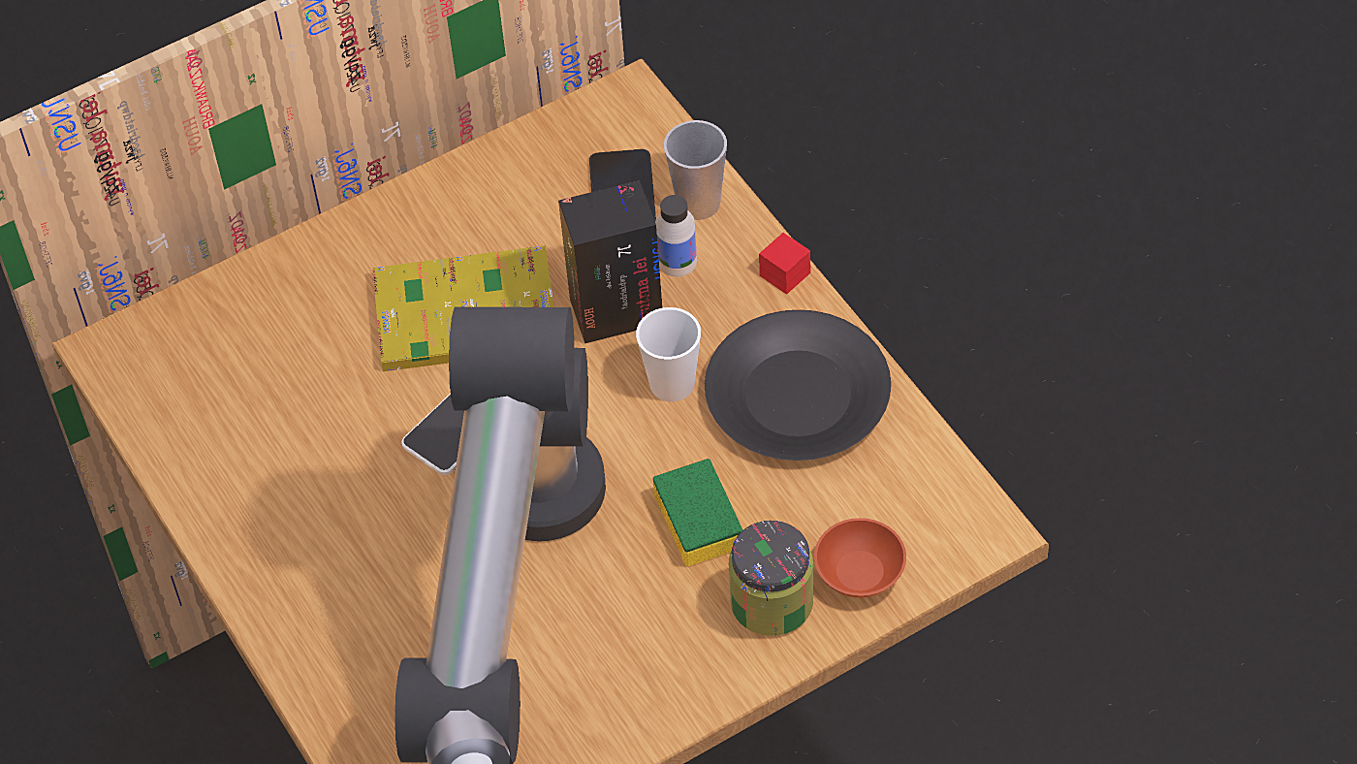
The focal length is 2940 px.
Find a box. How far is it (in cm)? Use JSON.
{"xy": [611, 260], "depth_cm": 313.5}
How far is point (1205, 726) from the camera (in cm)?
382.3
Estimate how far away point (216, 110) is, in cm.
325.0
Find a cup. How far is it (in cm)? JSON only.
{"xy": [697, 165], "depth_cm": 333.5}
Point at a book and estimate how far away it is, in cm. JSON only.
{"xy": [444, 286], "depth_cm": 327.2}
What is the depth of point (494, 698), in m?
2.824
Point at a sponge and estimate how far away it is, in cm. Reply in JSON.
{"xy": [697, 511], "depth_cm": 306.0}
